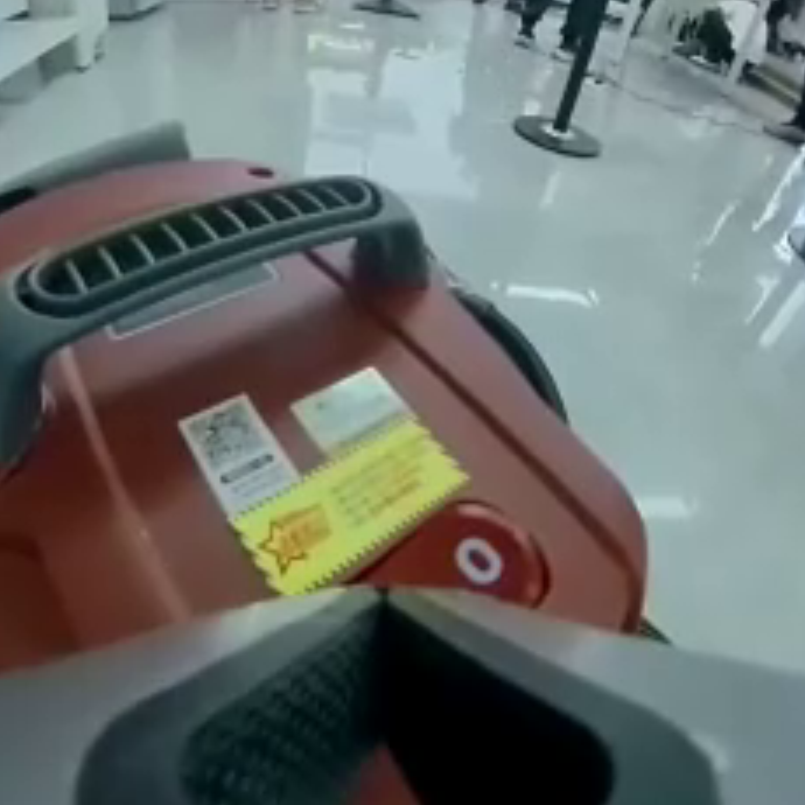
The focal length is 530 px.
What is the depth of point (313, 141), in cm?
123.2
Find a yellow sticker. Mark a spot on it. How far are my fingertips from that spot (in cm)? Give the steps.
Where the fingertips would meet: at (420, 601), depth ≈ 11.0 cm
Yellow sticker: at (383, 484), depth ≈ 13.5 cm
Ahead = object depth − fingertip depth = 13.5 − 11.0 = 2.5 cm
Right of the fingertips ≈ -0.8 cm
Down from the fingertips ≈ -2.0 cm
Distance = √(ahead² + right² + down²) = √(2.5² + (-0.8)² + (-2.0)²) = 3.3 cm
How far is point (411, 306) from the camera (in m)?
0.17
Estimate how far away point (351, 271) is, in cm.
18.0
